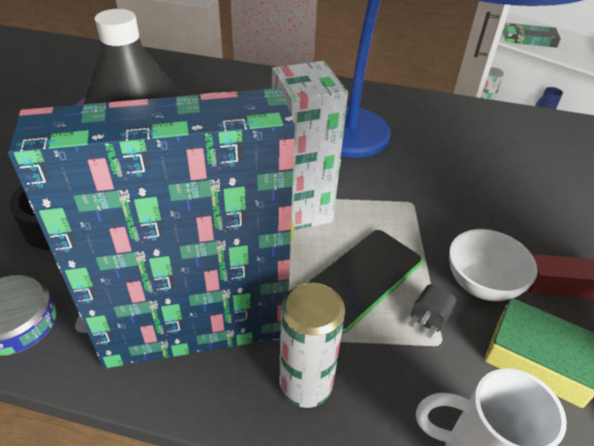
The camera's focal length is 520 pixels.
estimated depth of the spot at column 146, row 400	50.4 centimetres.
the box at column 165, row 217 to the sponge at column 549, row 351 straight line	39.3 centimetres.
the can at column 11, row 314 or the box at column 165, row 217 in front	The box.
